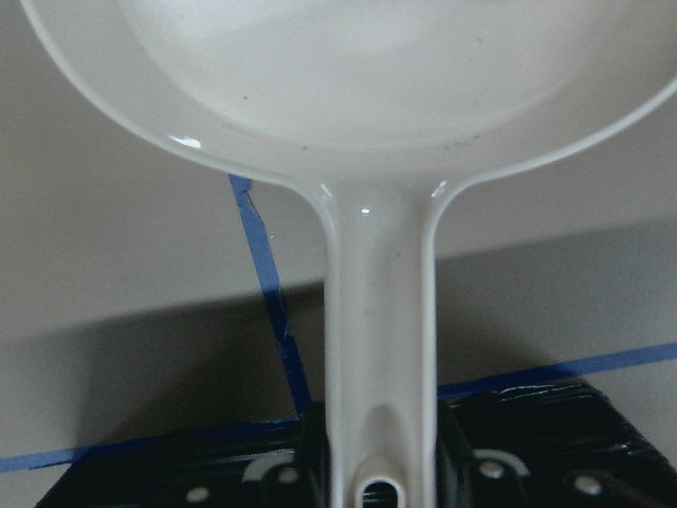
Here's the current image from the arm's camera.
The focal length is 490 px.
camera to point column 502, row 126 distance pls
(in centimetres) about 18.9 cm
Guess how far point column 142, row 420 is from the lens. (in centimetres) about 26.9 cm
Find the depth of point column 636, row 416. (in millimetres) about 265 mm
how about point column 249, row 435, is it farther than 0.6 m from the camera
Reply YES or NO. NO
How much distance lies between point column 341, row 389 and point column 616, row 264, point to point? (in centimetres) about 16.7 cm
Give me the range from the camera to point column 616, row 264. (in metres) about 0.237 m
